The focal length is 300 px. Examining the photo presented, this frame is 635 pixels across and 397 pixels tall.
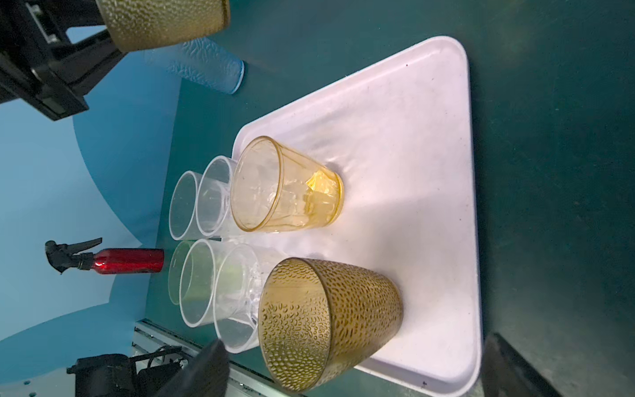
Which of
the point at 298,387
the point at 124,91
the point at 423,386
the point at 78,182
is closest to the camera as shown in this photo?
the point at 298,387

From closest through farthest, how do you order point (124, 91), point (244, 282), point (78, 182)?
point (244, 282)
point (78, 182)
point (124, 91)

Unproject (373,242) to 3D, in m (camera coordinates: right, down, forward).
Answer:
(0.055, 0.038, 0.282)

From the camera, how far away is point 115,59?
24.2cm

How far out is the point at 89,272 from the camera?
0.709 m

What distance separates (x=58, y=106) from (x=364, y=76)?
10.29 inches

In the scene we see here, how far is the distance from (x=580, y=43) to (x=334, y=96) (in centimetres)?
23.5

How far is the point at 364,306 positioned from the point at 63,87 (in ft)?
0.837

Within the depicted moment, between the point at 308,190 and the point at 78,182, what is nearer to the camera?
the point at 308,190

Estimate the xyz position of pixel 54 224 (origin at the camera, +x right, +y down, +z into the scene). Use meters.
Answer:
(-0.538, 0.048, 0.683)

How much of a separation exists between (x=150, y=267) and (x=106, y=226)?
154mm

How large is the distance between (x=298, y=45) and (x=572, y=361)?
1.454 feet

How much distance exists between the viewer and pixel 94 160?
726 millimetres

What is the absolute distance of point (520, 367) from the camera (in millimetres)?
71

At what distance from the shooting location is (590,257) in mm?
166

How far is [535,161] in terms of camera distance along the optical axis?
0.193 metres

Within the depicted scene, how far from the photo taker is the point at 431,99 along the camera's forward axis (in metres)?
0.256

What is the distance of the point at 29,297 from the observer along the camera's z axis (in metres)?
0.655

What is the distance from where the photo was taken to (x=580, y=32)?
180mm

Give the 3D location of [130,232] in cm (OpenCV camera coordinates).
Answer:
(-43.5, 7.2, 75.9)

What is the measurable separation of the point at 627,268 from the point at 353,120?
0.248 m

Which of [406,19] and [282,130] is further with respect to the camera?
[282,130]

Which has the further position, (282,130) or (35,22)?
(282,130)
